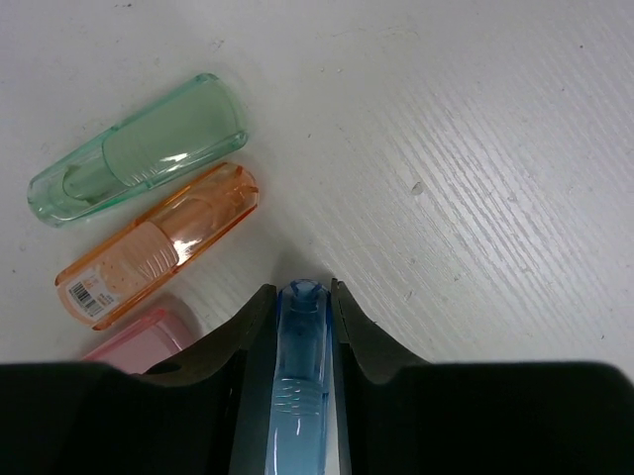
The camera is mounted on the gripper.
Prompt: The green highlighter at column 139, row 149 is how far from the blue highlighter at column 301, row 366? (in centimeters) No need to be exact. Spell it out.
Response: Nine centimetres.

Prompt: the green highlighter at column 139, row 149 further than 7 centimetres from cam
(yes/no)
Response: Yes.

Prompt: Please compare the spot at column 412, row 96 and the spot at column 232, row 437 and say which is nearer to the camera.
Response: The spot at column 232, row 437.

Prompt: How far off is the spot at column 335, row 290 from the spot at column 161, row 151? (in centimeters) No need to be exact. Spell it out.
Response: Seven centimetres.

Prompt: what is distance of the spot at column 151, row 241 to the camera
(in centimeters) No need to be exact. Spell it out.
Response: Fourteen centimetres.

